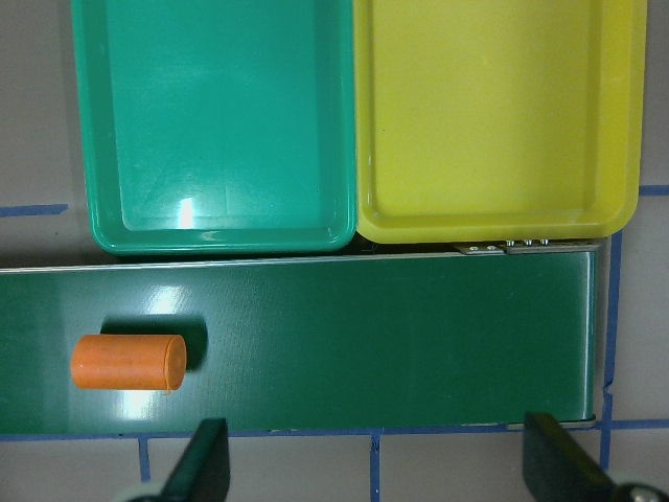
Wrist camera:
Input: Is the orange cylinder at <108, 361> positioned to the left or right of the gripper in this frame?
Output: To line up with the orange cylinder at <108, 361>, the gripper must shift left.
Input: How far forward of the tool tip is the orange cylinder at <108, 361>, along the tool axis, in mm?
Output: Along where the gripper points, the separation between its tips and the orange cylinder at <108, 361> is 236 mm.
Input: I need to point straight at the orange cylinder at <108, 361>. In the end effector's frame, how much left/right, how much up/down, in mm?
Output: To line the gripper up with the orange cylinder at <108, 361> in its own frame, it should move 202 mm to the left and 60 mm down.
